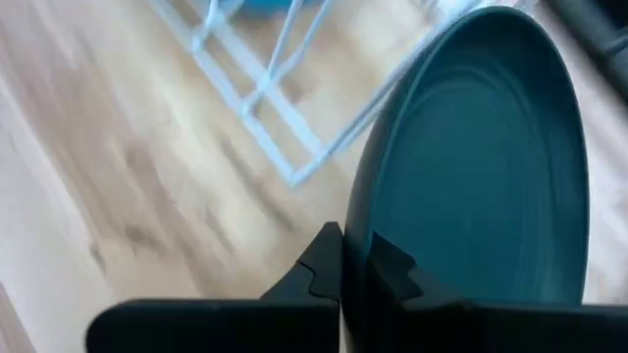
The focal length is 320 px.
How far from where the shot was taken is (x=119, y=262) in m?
0.201

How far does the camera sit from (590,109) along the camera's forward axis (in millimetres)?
370

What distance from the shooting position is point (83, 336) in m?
0.186

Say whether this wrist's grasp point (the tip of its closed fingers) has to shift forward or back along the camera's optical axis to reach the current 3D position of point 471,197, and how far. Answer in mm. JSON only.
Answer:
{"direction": "forward", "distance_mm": 38}

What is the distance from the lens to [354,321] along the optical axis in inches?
3.24

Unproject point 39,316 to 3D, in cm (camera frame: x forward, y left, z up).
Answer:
(18.3, 16.2, -8.2)

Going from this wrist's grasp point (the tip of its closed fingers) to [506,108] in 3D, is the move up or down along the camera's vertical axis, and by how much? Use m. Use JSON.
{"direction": "up", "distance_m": 0.054}

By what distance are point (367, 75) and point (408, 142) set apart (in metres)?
0.190

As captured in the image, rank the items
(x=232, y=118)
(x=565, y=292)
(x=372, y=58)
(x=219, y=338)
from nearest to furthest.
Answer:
(x=219, y=338) < (x=565, y=292) < (x=232, y=118) < (x=372, y=58)

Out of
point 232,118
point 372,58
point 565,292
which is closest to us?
point 565,292

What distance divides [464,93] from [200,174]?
17.8cm

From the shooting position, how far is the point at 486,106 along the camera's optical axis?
15.0 cm

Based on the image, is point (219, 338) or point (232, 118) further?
point (232, 118)

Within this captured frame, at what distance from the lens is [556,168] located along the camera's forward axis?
18.3 cm

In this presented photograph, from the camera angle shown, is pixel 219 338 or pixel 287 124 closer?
pixel 219 338

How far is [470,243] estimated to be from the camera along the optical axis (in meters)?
0.148

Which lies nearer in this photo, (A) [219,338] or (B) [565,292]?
(A) [219,338]

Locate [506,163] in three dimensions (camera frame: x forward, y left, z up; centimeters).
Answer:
(16.1, -9.9, 0.7)

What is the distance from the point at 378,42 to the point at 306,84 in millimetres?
94

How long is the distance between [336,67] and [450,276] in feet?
0.692

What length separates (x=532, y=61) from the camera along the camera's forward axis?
6.20 inches

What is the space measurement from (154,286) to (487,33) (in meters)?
0.234

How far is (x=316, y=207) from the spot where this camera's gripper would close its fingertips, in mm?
138

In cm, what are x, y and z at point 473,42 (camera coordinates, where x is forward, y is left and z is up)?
(13.7, -6.9, 5.9)

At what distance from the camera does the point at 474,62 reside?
141 mm

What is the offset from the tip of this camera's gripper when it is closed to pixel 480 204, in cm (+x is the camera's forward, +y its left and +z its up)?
(4.2, -6.9, 0.5)

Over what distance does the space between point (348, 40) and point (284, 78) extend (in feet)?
0.264
